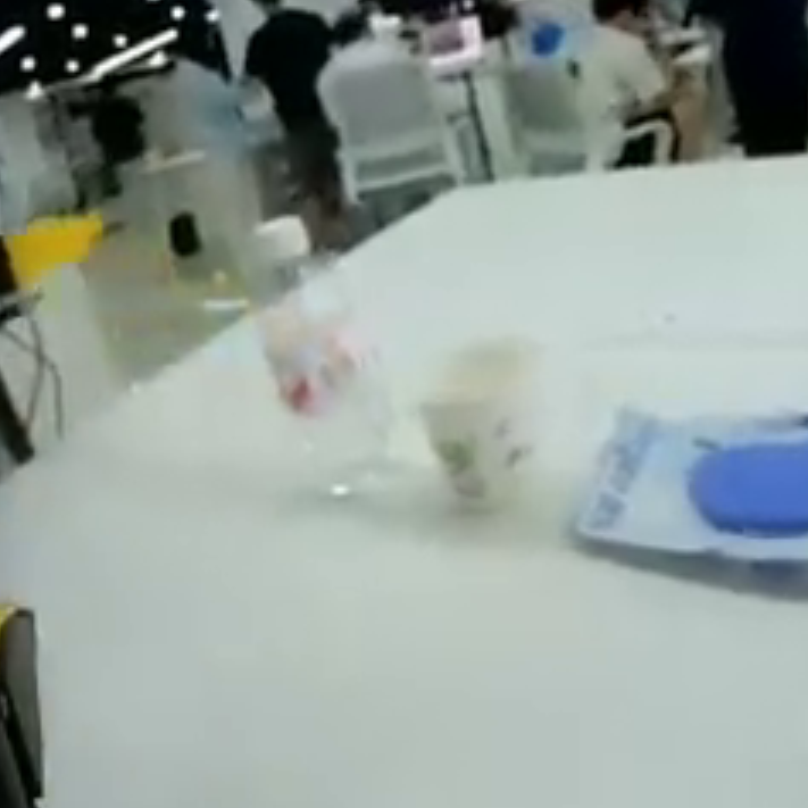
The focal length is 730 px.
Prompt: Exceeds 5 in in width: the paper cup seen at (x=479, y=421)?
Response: No

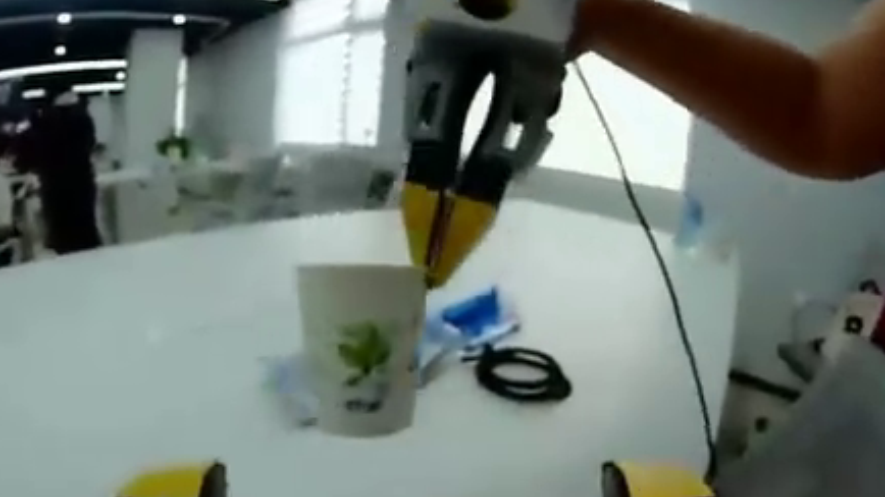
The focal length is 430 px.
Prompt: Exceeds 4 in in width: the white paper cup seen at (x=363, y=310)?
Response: No

